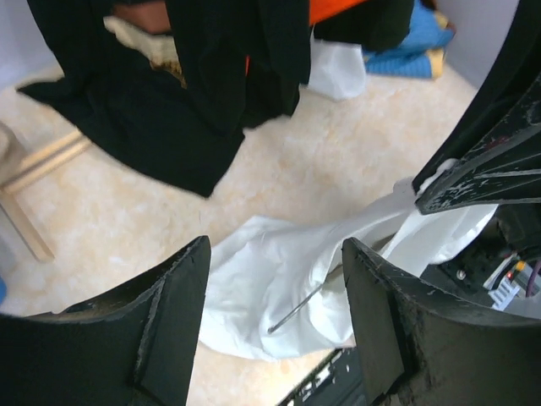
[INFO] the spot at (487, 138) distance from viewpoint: 15 cm.
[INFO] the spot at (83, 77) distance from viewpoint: 55 cm.
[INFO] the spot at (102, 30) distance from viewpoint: 51 cm.
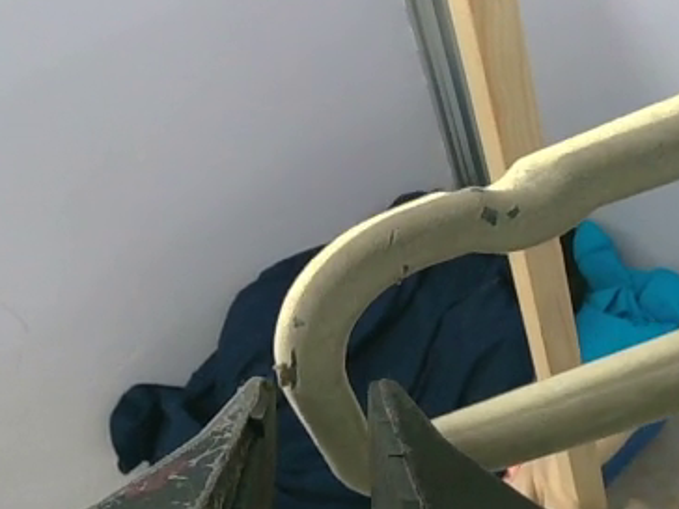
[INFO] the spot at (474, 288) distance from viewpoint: 63 cm.
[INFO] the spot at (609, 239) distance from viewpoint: 66 cm.
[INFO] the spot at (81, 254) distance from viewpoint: 60 cm.
